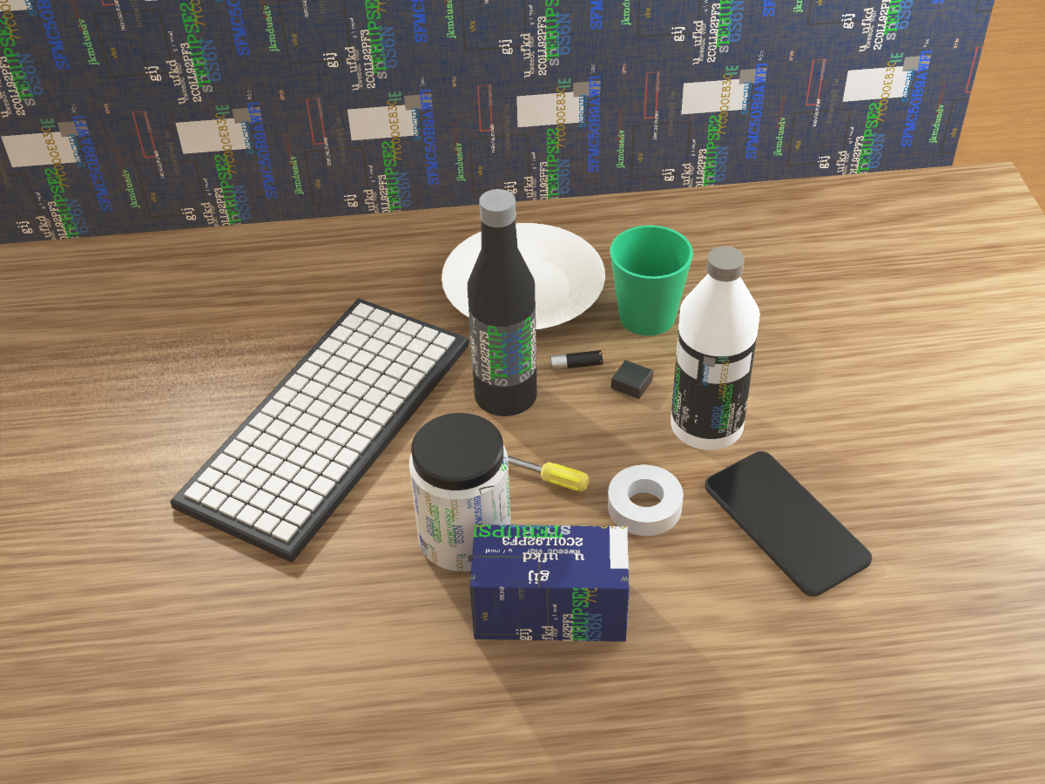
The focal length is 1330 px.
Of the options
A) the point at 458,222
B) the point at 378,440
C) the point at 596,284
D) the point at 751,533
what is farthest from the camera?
the point at 458,222

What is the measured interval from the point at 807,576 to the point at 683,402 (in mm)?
192

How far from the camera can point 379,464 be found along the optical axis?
1211mm

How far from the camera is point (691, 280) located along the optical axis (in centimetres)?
137.9

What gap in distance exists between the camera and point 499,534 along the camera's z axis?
106.1cm

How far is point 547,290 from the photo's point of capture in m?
1.367

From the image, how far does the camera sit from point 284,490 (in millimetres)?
1170

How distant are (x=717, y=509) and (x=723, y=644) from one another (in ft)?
0.459

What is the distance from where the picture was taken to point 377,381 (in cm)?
126.6

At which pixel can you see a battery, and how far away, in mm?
[576,360], 1283 mm

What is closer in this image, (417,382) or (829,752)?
(829,752)

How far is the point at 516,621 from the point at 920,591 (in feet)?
1.109

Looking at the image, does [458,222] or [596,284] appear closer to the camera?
[596,284]

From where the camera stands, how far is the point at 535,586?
3.361ft

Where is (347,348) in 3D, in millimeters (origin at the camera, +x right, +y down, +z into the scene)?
(-171, -43, 1295)

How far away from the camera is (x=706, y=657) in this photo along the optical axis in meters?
1.061

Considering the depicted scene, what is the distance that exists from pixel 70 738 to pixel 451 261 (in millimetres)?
601

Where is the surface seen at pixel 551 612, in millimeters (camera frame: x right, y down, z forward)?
(23, 174, 1047)
